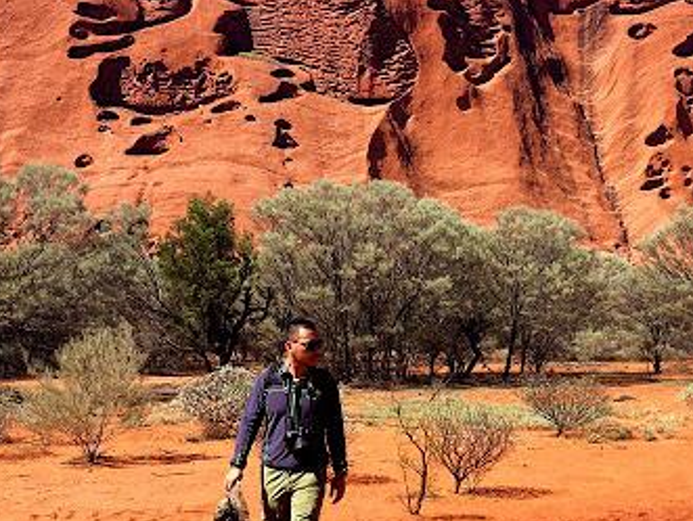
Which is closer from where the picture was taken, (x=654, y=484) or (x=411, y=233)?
(x=654, y=484)

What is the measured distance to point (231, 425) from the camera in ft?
54.4

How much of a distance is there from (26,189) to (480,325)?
15067 mm

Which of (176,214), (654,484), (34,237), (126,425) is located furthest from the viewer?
(176,214)

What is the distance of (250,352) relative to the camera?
33693mm

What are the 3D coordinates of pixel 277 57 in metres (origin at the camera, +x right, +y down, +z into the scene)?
(-4.71, -13.95, 63.33)

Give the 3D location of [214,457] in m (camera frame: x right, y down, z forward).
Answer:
(-1.88, 2.82, 13.79)

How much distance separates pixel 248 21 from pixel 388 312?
131ft

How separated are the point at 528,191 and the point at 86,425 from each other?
4746cm

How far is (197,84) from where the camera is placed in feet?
198

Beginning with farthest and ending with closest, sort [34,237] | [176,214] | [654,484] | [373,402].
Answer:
[176,214] > [34,237] > [373,402] > [654,484]

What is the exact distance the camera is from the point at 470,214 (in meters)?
56.8

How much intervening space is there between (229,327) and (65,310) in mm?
4927

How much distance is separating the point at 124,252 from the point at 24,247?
532 cm

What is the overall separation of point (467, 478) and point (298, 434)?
234 inches

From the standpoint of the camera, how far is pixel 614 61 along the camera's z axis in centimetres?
6911

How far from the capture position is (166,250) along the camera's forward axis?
28.6m

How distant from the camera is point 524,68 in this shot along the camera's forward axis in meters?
66.3

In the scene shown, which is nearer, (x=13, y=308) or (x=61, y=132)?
(x=13, y=308)

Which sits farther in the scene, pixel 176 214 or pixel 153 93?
pixel 153 93

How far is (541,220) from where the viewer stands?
32.7 metres

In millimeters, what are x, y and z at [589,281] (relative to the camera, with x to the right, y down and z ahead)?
(8477, 732, 31899)

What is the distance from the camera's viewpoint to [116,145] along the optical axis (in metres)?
56.6
